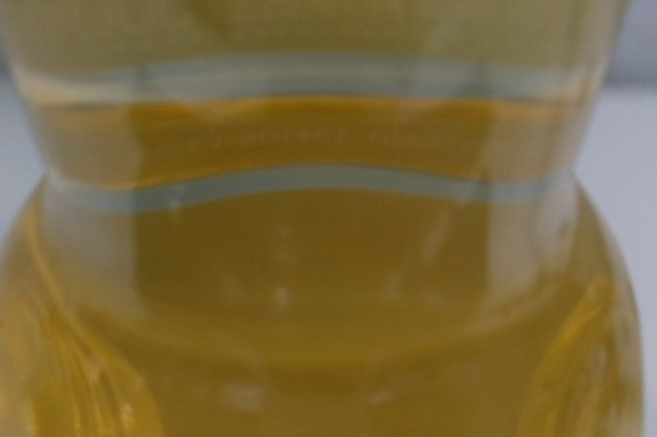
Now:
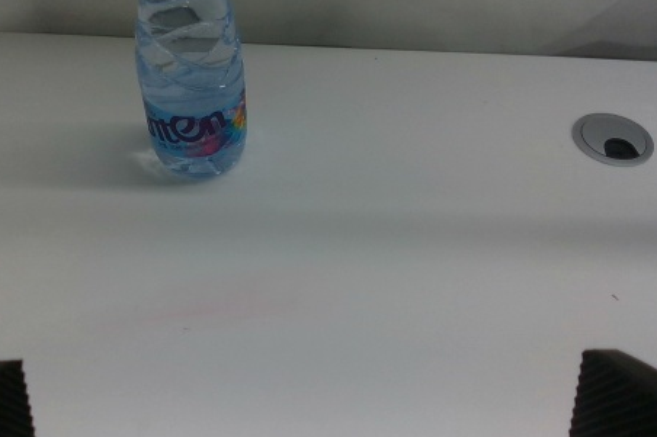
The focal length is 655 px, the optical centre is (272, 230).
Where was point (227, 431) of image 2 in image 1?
out of view
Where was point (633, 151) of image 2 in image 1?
out of view
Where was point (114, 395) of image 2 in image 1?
out of view
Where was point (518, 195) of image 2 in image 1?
out of view
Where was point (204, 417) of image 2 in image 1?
out of view
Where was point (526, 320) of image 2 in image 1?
out of view
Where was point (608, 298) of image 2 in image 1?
out of view
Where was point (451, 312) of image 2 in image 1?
out of view
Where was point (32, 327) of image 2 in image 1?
out of view
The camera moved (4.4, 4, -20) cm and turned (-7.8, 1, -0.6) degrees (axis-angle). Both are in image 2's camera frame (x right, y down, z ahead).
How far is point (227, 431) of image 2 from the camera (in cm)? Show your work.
Same point in image 1: out of view, so can't triangulate
Depth ≈ 33.4 cm
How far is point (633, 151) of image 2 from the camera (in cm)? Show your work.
Same point in image 1: out of view, so can't triangulate
Depth ≈ 46.7 cm
